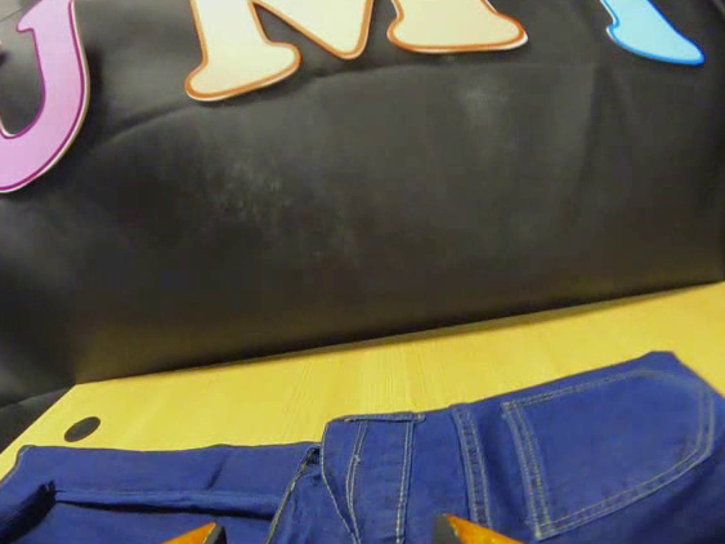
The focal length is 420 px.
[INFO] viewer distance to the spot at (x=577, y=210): 0.404 metres.
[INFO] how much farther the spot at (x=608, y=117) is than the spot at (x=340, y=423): 0.096 metres.
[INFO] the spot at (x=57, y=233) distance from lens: 0.414 metres.
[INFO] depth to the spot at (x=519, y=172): 0.396 metres.
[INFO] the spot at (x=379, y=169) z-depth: 0.402 metres.
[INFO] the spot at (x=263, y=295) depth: 0.453 metres.
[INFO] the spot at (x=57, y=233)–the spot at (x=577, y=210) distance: 0.610 metres.
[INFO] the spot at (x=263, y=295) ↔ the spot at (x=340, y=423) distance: 0.226 metres.
